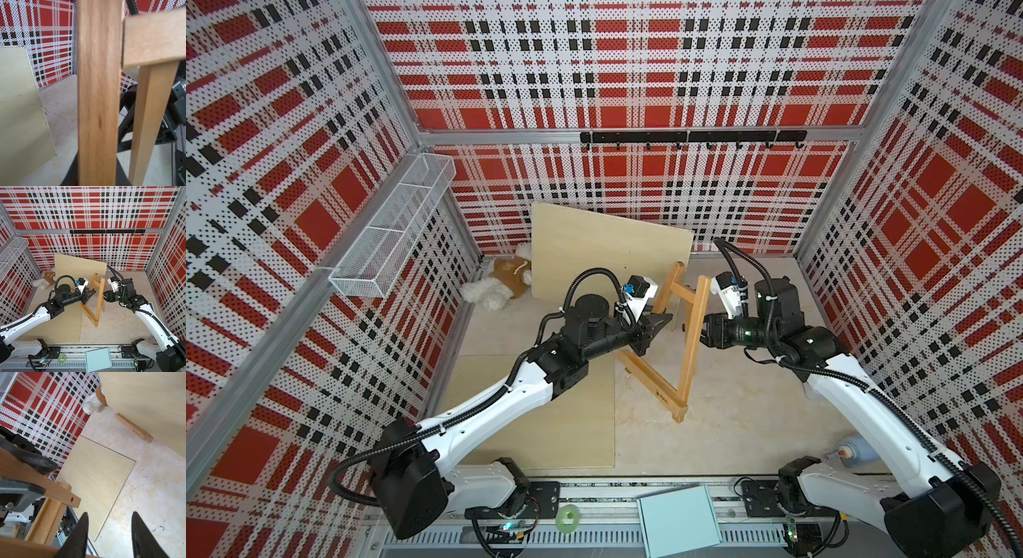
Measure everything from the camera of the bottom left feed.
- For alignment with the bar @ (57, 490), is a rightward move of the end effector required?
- no
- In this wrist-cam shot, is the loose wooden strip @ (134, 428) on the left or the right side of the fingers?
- right
